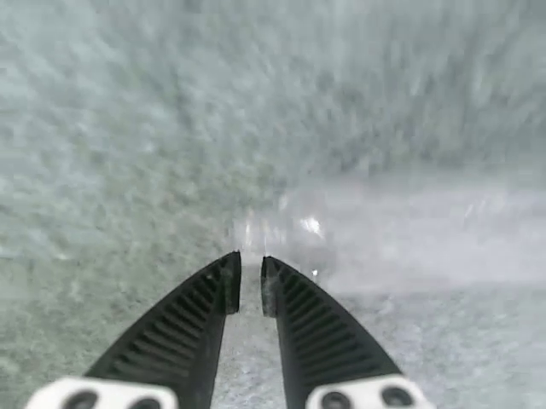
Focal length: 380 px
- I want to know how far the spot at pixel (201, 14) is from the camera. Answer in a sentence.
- The z-distance from the camera to the spot at pixel (201, 14) is 12.8 centimetres.
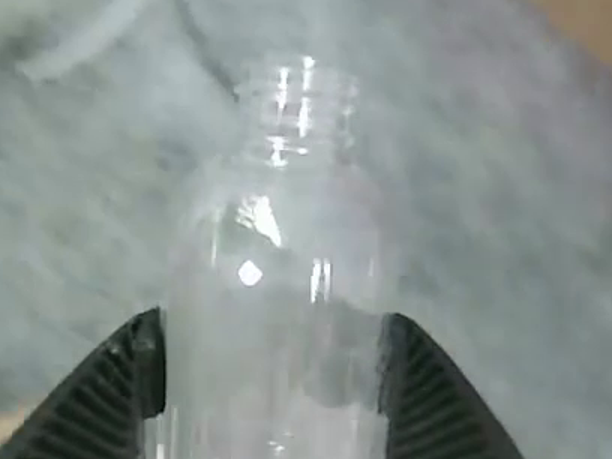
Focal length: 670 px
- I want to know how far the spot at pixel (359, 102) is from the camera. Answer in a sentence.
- The z-distance from the camera to the spot at pixel (359, 102) is 21.3 centimetres.
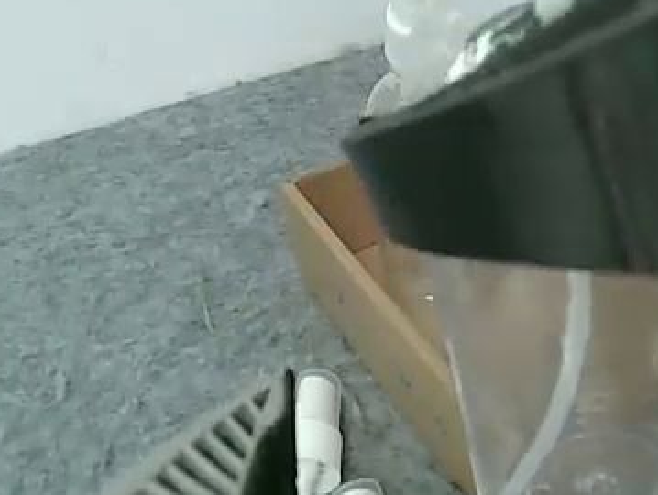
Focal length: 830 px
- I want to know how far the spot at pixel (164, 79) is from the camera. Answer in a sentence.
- The z-distance from the camera to the spot at pixel (164, 79) is 46.1 centimetres.
